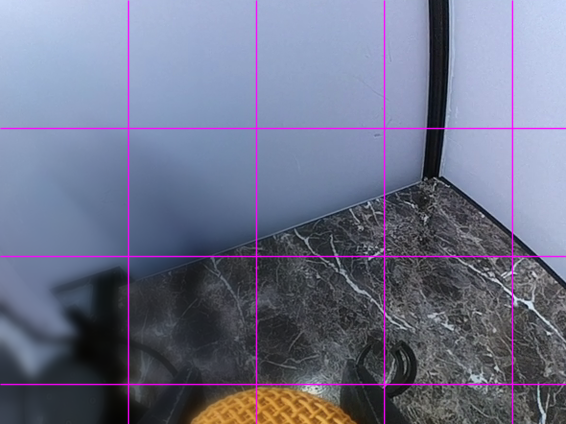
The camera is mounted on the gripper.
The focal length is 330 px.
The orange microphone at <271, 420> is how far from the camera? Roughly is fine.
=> 6 centimetres
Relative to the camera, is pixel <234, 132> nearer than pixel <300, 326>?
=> no
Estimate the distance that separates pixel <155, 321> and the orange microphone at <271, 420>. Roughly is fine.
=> 49 centimetres
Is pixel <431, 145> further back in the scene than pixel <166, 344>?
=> yes
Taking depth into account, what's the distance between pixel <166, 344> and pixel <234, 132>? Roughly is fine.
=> 36 centimetres
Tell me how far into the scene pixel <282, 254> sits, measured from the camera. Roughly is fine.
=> 57 centimetres
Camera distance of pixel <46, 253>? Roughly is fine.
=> 53 centimetres
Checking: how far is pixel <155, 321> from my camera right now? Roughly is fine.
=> 48 centimetres
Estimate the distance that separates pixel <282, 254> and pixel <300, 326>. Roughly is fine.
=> 15 centimetres
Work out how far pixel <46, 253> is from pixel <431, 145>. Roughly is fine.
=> 85 centimetres
